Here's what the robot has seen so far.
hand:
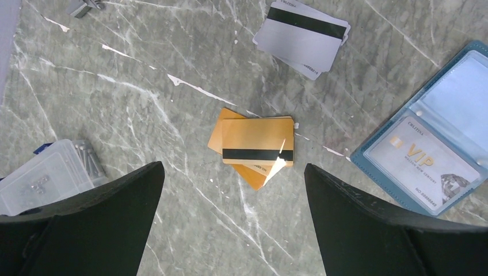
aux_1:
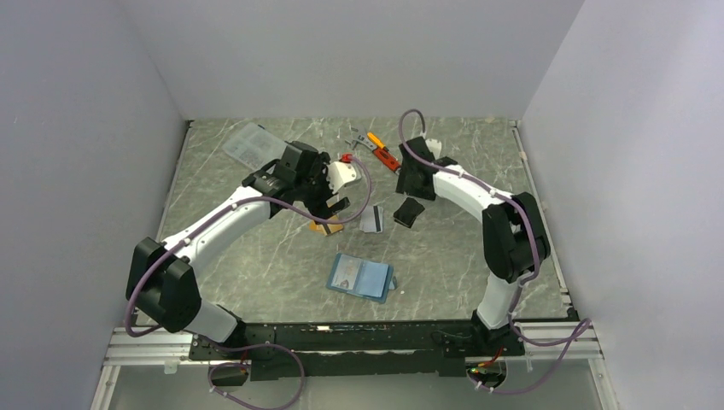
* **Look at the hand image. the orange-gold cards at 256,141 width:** 10.7 cm
